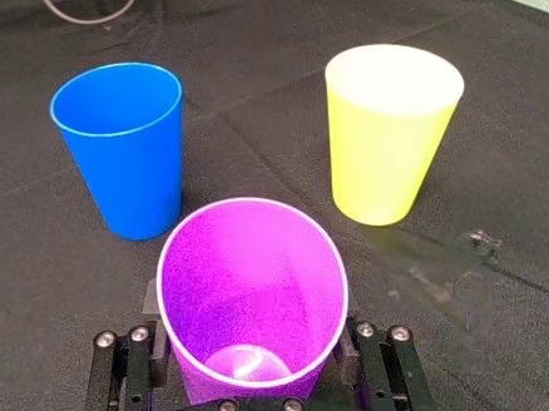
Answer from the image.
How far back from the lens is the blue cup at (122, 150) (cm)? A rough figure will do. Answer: 22
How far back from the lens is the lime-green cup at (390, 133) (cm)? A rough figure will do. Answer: 22
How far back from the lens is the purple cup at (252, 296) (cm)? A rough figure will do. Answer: 19
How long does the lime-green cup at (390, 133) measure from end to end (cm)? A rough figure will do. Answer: 10
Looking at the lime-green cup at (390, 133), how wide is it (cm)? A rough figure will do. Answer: 5
